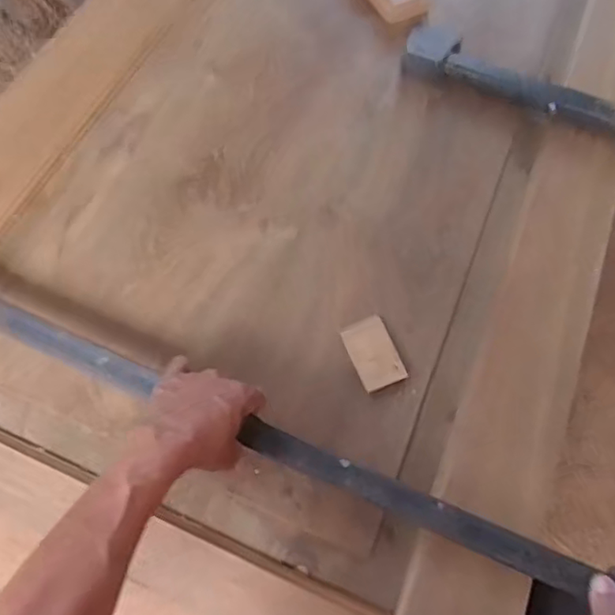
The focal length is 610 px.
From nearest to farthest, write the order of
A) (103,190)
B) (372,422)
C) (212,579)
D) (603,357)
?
(212,579)
(372,422)
(103,190)
(603,357)

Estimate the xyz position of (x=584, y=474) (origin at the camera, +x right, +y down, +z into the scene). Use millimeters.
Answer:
(605, 360, 1354)

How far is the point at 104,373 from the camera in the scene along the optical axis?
61.7 cm

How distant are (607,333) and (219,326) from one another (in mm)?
1128

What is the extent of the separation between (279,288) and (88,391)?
234 millimetres

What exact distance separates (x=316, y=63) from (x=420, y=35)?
0.518 feet

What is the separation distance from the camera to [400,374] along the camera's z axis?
0.668m

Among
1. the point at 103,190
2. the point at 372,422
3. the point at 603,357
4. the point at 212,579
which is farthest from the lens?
the point at 603,357

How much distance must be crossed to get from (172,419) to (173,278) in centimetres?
23.5

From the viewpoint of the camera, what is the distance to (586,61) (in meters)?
0.865

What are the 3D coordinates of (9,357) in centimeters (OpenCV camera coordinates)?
(-32.2, 5.2, 67.3)

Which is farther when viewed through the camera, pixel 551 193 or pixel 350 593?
pixel 551 193

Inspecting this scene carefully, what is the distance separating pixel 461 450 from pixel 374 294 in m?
0.194

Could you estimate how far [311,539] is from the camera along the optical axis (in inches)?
24.18

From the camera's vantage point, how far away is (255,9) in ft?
2.961

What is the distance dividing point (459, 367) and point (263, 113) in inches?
16.38

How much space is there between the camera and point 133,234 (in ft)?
2.420

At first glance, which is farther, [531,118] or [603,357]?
[603,357]

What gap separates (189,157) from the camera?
2.568ft

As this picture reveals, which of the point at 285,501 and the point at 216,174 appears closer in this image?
the point at 285,501

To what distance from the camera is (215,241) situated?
2.408 feet

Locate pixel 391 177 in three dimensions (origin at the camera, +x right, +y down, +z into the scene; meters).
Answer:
(0.111, -0.172, 0.796)

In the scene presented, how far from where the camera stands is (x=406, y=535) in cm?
61.7
